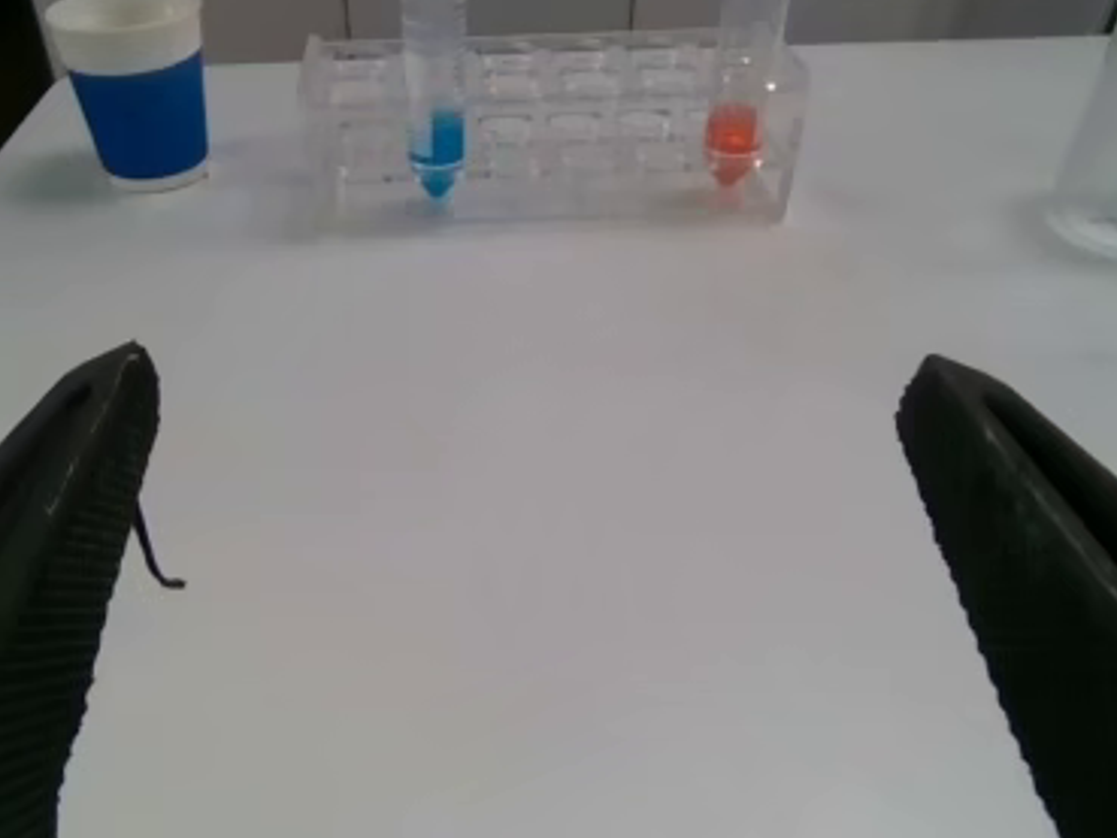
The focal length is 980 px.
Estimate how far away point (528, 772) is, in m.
0.266
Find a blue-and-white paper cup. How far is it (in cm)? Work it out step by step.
Position in the image: (140, 62)
Edges: (77, 89), (201, 83)
Span in pixels = √((201 − 77)² + (89 − 83)²) = 124 px
True span ≈ 6.2 cm
Distance = focal length × true span / span in pixels = 980 × 6.2 / 124 = 49.0 cm
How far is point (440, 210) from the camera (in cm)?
49.6
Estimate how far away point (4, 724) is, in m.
0.076
